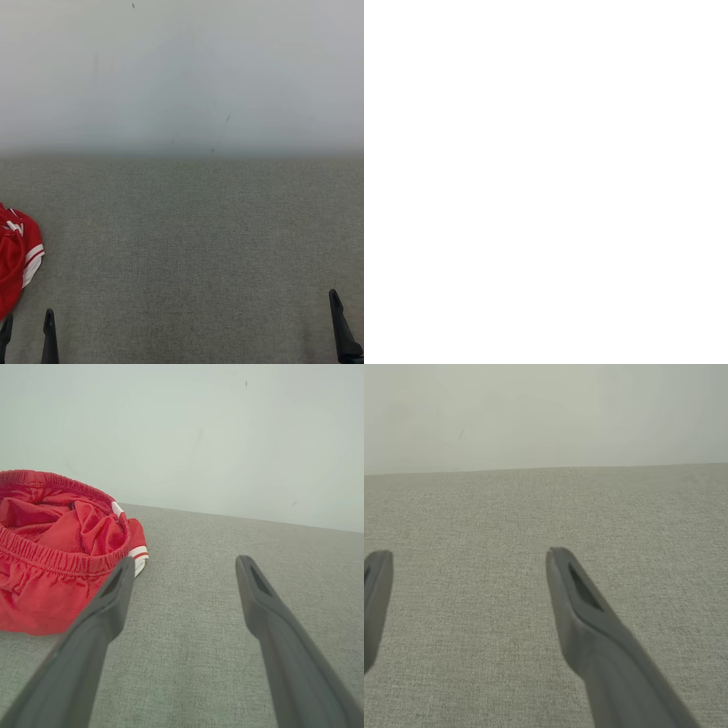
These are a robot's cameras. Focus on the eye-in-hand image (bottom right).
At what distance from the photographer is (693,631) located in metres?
0.25

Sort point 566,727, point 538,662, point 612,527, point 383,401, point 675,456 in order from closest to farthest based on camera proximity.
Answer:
point 566,727 → point 538,662 → point 612,527 → point 383,401 → point 675,456

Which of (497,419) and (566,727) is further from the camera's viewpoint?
(497,419)

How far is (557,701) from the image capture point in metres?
0.21

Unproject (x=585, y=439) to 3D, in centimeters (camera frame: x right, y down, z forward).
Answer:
(6.0, -16.8, 61.7)

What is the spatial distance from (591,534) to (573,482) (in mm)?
111

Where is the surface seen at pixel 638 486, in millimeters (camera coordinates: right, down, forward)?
(94, -62, 412)

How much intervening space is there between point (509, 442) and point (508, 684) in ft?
1.55

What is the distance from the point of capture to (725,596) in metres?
0.27

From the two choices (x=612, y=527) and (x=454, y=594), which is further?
(x=612, y=527)

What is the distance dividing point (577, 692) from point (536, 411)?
18.76 inches

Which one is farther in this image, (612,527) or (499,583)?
(612,527)

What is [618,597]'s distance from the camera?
0.27 metres

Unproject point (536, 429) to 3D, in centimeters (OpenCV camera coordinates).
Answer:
(-1.6, -18.4, 60.5)

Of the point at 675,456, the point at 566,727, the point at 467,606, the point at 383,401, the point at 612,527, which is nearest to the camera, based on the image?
the point at 566,727

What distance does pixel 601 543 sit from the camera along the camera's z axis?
1.043 feet

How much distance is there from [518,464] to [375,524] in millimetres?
336

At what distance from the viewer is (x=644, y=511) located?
0.36 metres

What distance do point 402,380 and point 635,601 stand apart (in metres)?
0.50

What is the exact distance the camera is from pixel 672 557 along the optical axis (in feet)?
1.00

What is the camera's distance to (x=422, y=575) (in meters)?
0.28

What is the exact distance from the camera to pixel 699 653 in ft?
0.77

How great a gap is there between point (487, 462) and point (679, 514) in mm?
362
